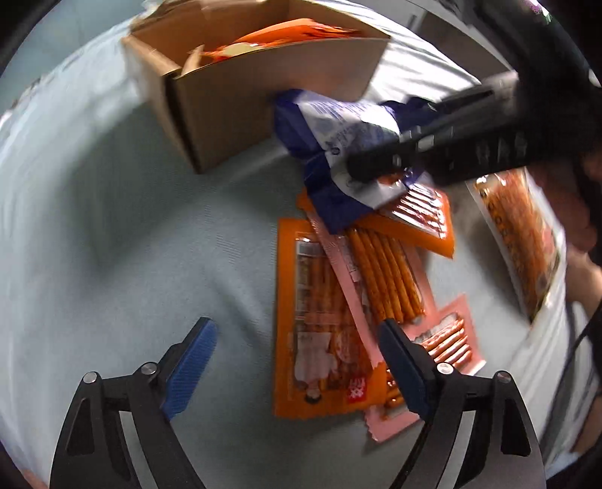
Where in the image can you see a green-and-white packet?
green-and-white packet not visible
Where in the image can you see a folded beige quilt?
not found
Please estimate how far the surface at (409,227) lies from the surface at (234,327). [centimeters] No need to be exact. Spell it out.
eleven centimetres
Please report the distance between the lens and the surface at (285,94). [centimeters] No need to be exact. Spell it out.
twelve centimetres
Where in the image can you see a long orange stick-snack packet?
(319,319)
